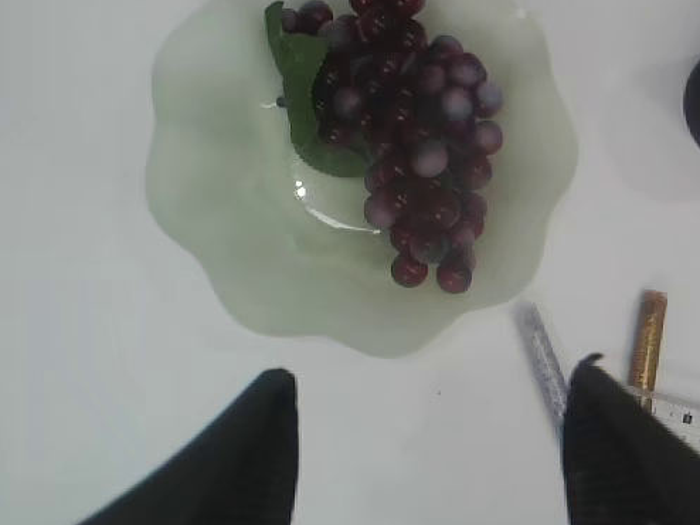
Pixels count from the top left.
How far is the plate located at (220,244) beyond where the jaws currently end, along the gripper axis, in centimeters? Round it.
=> 23
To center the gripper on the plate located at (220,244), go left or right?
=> left
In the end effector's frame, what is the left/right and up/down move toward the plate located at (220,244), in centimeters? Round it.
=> left by 10 and down by 6
